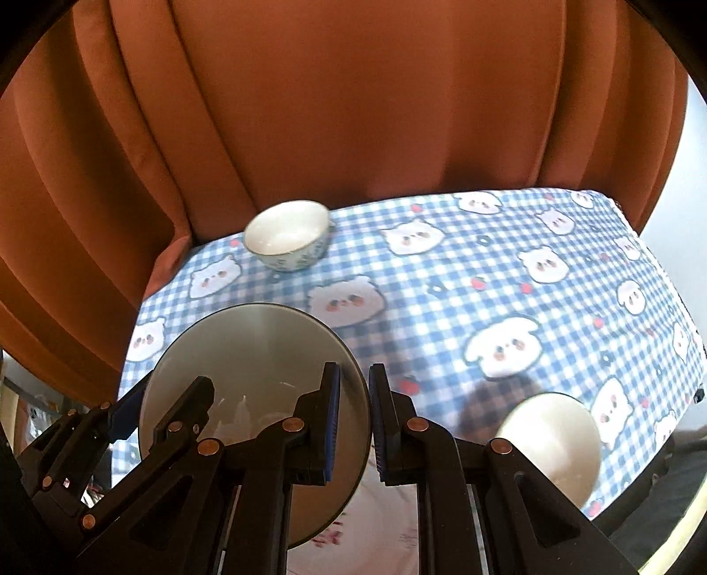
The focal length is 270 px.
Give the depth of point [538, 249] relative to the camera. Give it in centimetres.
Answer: I'd say 38.4 cm.
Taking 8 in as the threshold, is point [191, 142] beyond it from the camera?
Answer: Yes.
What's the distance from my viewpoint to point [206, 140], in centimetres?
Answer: That's 30.0 cm.
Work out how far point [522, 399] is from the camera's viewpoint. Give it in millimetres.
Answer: Its depth is about 250 mm.
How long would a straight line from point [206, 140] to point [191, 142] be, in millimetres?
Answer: approx 23 mm
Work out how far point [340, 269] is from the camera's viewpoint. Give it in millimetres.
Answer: 390 mm.
